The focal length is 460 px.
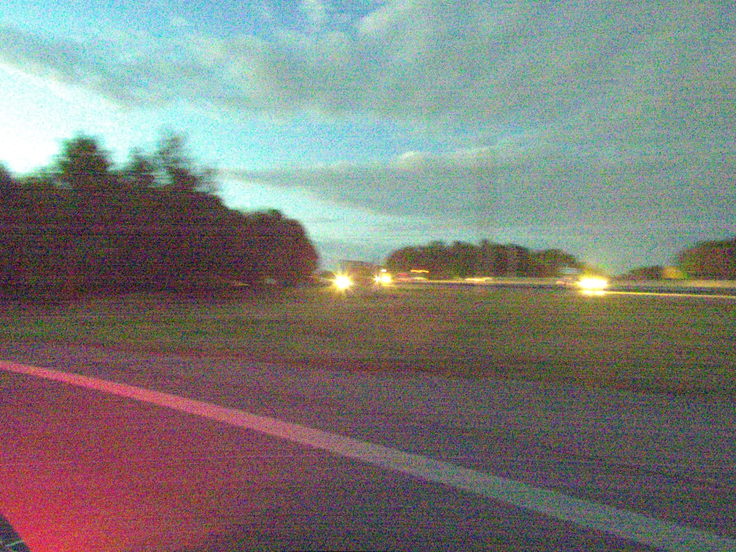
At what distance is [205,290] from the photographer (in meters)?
21.9

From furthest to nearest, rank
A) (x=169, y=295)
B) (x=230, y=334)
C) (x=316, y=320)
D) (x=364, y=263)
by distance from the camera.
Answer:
(x=364, y=263) > (x=169, y=295) > (x=316, y=320) > (x=230, y=334)

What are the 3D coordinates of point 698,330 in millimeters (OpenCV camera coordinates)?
(6666, 1070, 9705)

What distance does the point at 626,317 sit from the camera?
1304 centimetres

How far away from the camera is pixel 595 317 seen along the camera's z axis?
13.5m

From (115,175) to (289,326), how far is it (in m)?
17.2

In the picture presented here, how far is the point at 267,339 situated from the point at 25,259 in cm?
1352

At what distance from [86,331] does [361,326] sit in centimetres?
730

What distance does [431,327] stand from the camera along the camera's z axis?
445 inches

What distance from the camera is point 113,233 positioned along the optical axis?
20.0 meters

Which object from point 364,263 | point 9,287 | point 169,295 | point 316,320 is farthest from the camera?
point 364,263

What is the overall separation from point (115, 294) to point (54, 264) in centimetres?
244

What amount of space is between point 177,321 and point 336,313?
17.2ft

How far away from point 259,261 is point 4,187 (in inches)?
552

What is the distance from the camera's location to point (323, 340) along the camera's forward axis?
33.4ft

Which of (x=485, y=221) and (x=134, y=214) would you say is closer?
(x=134, y=214)

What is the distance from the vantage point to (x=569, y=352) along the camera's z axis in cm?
732

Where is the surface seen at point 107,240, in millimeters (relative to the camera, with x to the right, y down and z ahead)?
(-11400, -1497, 19423)

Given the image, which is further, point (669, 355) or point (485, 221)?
point (485, 221)

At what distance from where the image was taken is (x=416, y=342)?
884 centimetres

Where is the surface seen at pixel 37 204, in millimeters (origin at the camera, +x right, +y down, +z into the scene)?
(-14253, -2984, 18970)

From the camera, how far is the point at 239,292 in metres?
26.6

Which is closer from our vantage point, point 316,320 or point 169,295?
point 316,320
